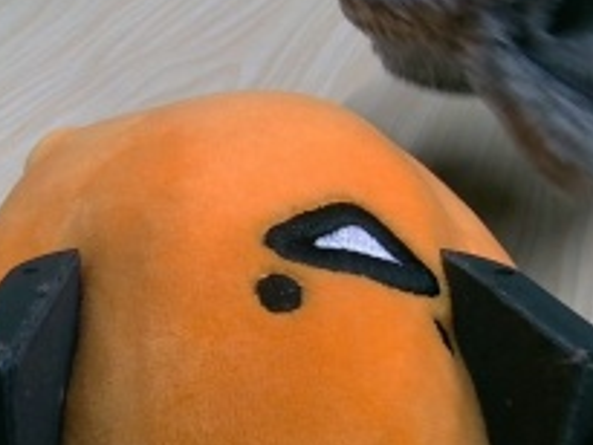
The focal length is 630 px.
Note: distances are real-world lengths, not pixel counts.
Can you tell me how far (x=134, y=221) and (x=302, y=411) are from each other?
3.5cm

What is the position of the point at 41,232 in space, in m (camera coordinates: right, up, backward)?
(-0.041, -0.002, -0.096)

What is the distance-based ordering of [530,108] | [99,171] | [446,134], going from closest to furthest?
1. [99,171]
2. [530,108]
3. [446,134]

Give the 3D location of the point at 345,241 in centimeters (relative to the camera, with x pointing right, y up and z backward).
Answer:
(0.6, -0.3, -9.0)

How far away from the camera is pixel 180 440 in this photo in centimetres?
7.2

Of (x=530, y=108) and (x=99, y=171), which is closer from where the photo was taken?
(x=99, y=171)

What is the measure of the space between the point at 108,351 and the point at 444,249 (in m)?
0.052

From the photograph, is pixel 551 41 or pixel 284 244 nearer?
pixel 284 244

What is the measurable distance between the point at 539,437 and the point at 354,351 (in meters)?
0.023

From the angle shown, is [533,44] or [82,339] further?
[533,44]

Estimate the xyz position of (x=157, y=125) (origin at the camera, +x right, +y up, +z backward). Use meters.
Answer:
(-0.022, 0.015, -0.098)

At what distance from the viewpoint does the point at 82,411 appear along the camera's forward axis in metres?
0.077

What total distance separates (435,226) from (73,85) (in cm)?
23.4

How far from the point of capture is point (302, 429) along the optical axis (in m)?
0.074

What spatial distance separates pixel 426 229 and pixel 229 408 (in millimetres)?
43

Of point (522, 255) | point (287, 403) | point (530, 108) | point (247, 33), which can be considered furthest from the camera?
point (247, 33)

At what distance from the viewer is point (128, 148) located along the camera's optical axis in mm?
96

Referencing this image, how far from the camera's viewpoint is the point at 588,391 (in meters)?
0.072

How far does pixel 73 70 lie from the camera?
29.5 centimetres

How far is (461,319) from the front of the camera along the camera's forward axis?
9.2 cm

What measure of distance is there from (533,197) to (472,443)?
229 millimetres

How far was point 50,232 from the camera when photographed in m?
0.095

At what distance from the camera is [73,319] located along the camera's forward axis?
0.268 feet
